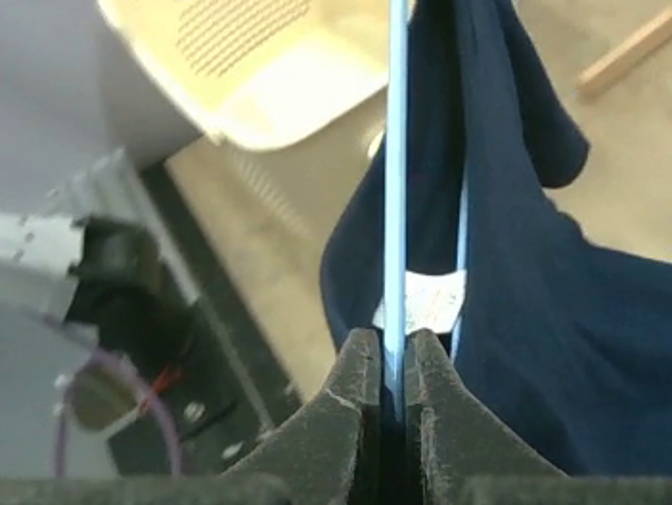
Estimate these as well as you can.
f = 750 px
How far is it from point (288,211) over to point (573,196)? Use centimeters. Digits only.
25.1
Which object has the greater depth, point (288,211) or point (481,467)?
point (288,211)
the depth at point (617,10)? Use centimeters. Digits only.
76.3
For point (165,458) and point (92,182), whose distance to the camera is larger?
point (92,182)
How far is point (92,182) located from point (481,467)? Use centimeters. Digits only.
87.3
